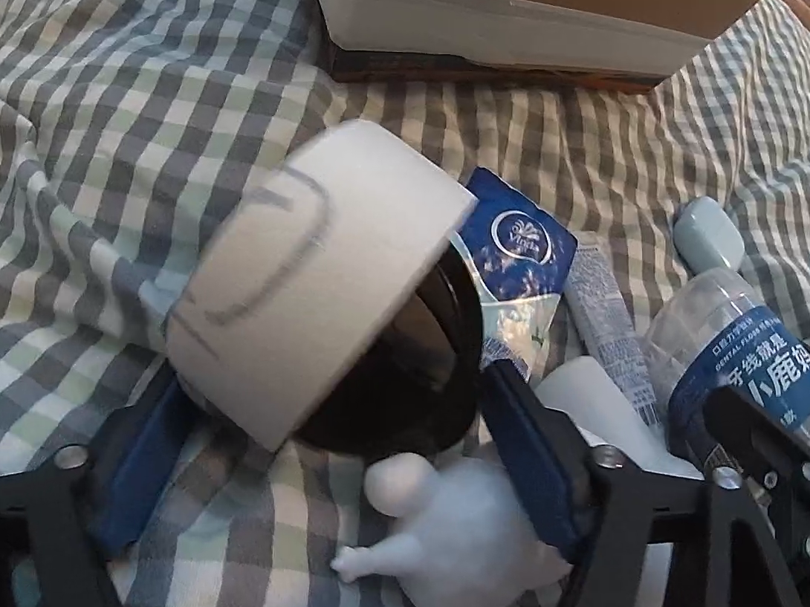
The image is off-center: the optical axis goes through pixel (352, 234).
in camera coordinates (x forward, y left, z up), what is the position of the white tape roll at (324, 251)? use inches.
(2.8, 0.1, 0.0)

